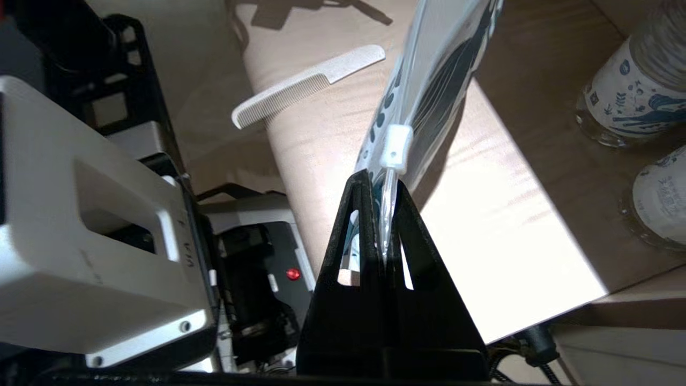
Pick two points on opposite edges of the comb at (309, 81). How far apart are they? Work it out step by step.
Physical span ≈ 16.5 cm
Edges: (232, 121), (379, 46)
Span in pixels = √((379 - 232)² + (121 - 46)²) = 165 px
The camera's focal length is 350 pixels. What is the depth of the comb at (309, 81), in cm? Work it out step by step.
Distance = focal length × physical span / span in pixels = 350 × 16.5 / 165 = 35.0 cm
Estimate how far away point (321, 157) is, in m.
0.318
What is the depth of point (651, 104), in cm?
23.6
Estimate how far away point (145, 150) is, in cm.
44.7
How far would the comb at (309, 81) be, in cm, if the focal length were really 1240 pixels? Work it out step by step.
Distance = focal length × physical span / span in pixels = 1240 × 16.5 / 165 = 124.0 cm
